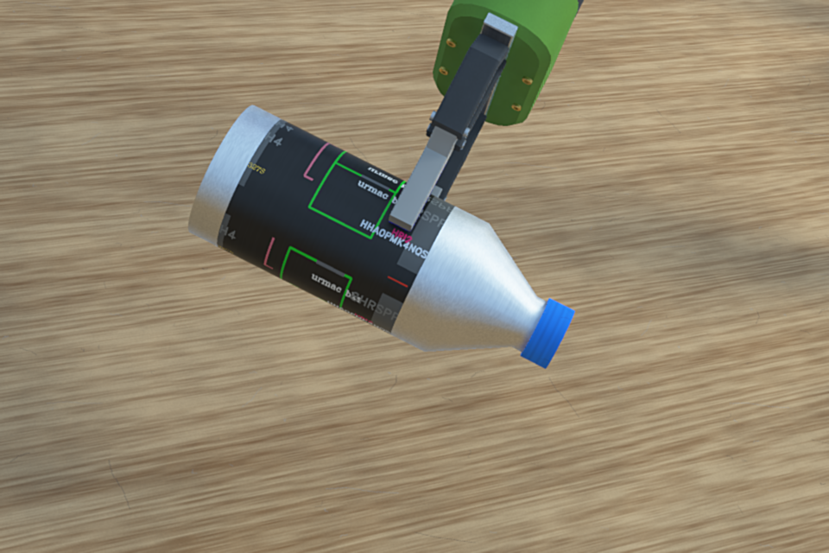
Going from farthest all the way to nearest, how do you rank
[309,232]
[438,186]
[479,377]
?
[479,377] → [438,186] → [309,232]

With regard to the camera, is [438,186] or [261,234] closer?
[261,234]

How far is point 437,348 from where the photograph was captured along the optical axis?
736 mm

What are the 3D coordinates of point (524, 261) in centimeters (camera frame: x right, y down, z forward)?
(6.9, -0.9, 100.8)

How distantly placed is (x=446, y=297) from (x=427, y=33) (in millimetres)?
565

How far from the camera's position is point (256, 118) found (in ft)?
2.400

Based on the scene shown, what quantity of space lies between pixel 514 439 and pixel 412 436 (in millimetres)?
57

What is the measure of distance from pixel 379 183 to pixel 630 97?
536 millimetres

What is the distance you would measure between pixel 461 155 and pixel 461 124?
3.79 inches

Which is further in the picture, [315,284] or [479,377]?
[479,377]

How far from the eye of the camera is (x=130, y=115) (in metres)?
1.057

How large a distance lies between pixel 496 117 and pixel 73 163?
0.311 m

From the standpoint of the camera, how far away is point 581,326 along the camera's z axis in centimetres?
96.2

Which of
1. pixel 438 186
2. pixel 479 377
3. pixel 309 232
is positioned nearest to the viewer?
pixel 309 232

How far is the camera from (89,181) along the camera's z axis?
984 millimetres

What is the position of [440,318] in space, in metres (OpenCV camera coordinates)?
(0.012, 0.019, 0.716)

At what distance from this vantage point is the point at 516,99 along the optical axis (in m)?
0.784

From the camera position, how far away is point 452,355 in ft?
2.995

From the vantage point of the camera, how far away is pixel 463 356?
0.914 meters

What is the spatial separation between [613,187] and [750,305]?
14.0cm

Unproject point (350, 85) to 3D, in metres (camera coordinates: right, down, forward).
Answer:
(-0.046, -0.135, 1.149)

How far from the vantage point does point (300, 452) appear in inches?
32.32
